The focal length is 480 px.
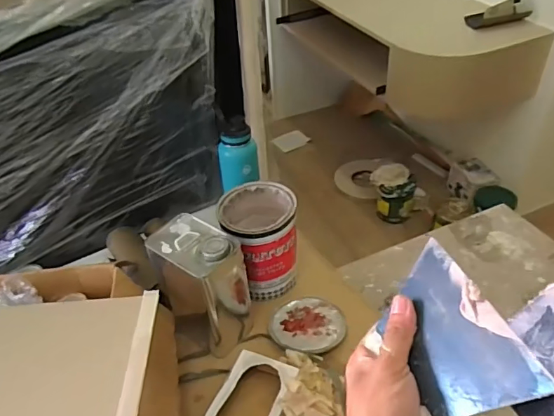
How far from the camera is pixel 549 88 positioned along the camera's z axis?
199.7 cm

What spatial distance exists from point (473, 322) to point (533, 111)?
207.0cm

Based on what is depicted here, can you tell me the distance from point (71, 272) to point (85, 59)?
413 mm

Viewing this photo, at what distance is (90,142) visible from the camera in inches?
40.86

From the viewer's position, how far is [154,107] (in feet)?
3.386

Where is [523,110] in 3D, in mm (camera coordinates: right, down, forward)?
(1063, -417, 2143)

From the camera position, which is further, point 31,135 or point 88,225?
point 88,225

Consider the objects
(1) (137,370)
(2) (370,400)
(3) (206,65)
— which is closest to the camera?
(2) (370,400)

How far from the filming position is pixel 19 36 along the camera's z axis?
852 millimetres

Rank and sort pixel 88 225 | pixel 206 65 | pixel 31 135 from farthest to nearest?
pixel 88 225 > pixel 206 65 > pixel 31 135

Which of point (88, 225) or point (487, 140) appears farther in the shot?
point (487, 140)

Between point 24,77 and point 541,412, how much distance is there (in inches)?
37.11

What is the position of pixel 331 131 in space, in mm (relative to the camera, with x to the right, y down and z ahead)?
(313, -439, 2832)

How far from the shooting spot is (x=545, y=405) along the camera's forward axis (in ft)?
0.993

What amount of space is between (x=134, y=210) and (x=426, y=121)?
6.175 ft

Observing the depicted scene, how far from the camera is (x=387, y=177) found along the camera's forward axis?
2265mm

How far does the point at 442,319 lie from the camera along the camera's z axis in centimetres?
36.7

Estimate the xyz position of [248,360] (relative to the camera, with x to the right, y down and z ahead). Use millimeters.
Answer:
(-52, 281, 865)

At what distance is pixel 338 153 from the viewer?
9.365 ft

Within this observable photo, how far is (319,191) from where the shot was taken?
9.355 feet

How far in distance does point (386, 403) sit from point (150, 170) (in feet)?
2.951

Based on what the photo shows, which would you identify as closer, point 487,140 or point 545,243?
point 545,243

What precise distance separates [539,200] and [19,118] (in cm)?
237.8
